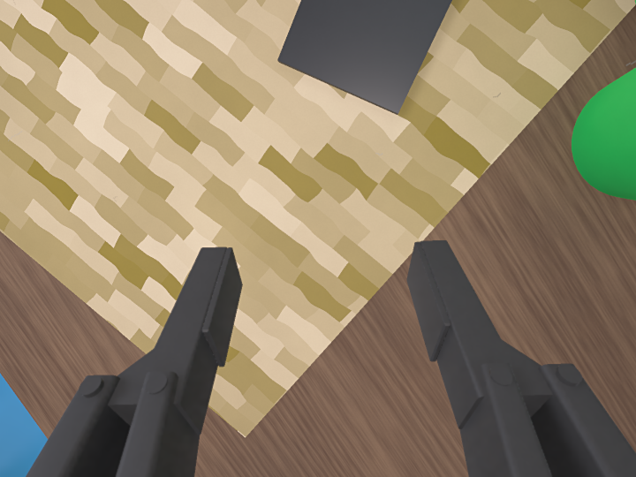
the tile @ column 364, row 45 z-depth: 16.8 cm
the spot at column 394, row 40 z-depth: 16.6 cm
the spot at column 525, row 187 z-depth: 17.0 cm
the spot at column 594, row 97 z-depth: 15.8 cm
the spot at column 87, row 200 z-depth: 20.4 cm
the spot at column 29, row 446 z-depth: 127.1 cm
the spot at column 9, row 359 distance from lens: 22.9 cm
